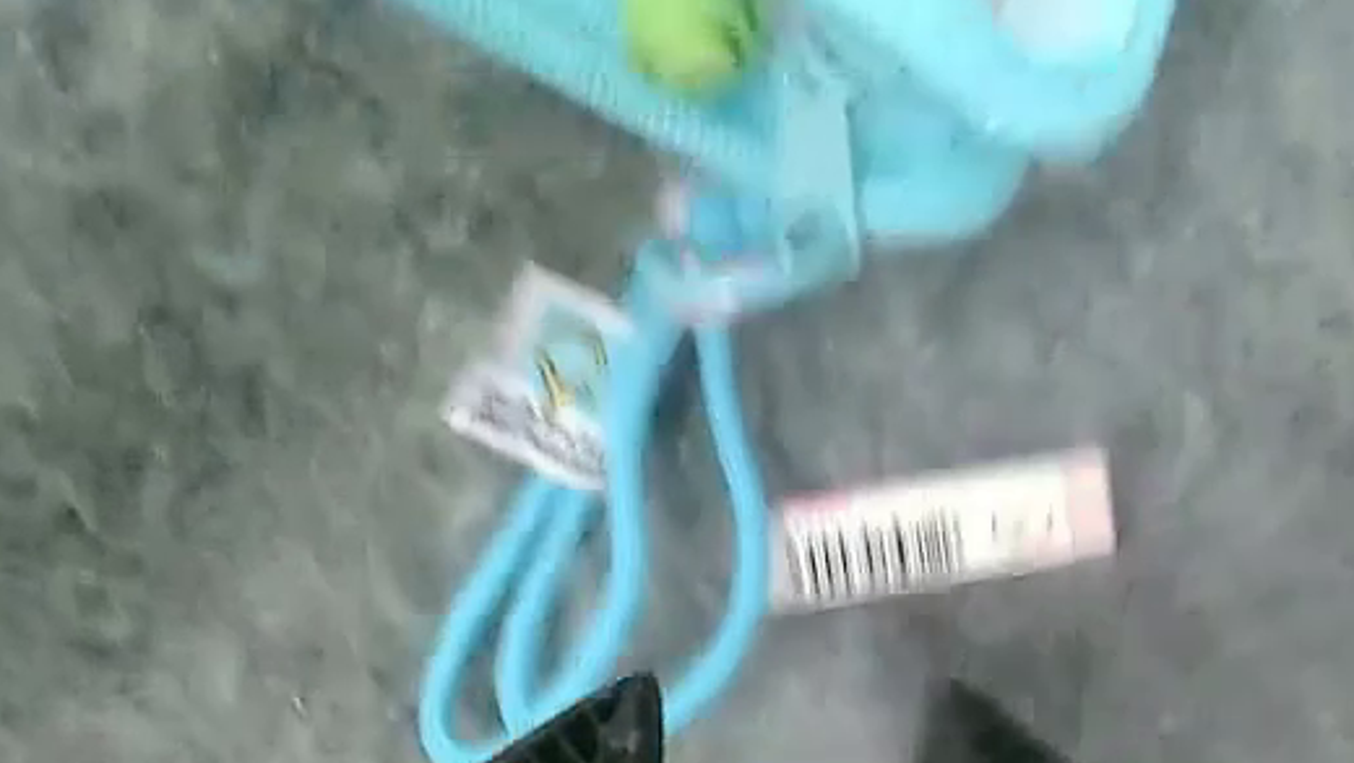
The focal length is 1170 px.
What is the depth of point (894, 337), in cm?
19.7
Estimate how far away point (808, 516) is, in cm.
18.6
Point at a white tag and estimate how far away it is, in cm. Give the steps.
Position in the image: (946, 529)
Endpoints: (773, 560), (1109, 501)
Span in pixels = sqrt((1109 - 773)**2 + (560 - 501)**2) = 341 px
True span ~ 5.6 cm
Depth = focal length * true span / span in pixels = 1170 * 5.6 / 341 = 19.2 cm
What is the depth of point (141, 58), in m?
0.186
